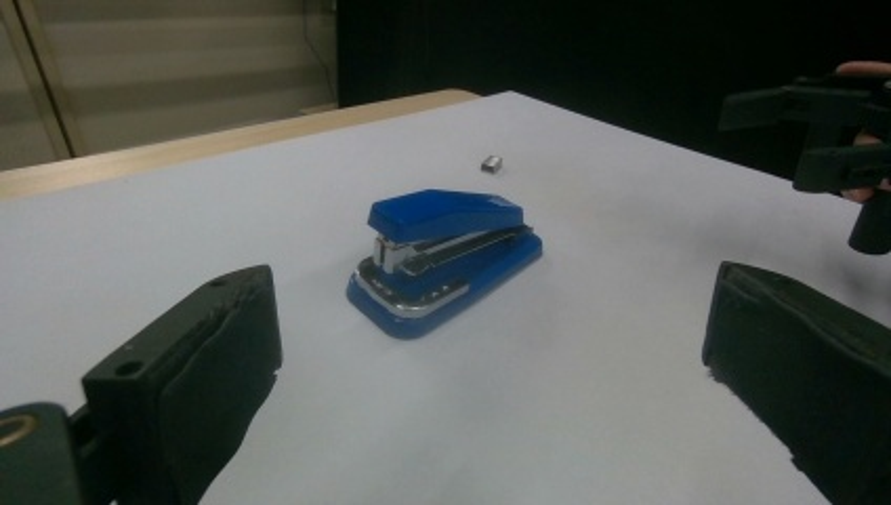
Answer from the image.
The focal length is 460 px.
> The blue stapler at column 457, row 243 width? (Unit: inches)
2.8 inches wide.
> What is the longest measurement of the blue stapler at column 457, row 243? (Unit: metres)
Probably 0.110 metres.
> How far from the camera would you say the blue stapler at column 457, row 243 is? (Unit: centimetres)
I'd say 26.7 centimetres.
